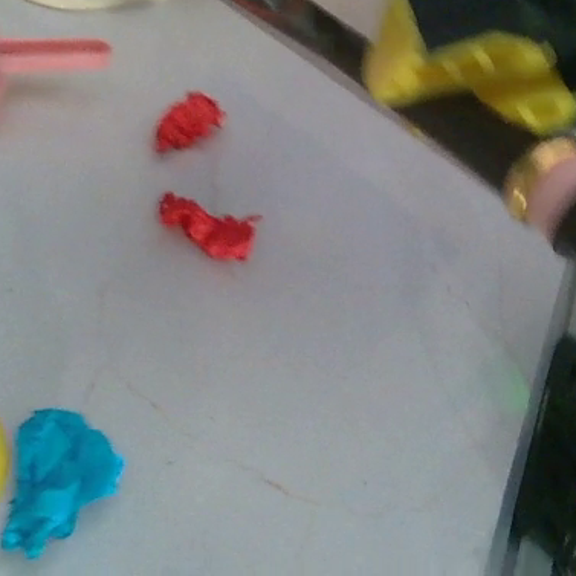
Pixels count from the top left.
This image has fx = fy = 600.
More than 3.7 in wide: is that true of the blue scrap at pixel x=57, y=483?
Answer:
no
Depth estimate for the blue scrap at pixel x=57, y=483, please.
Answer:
The depth is 25.4 cm.
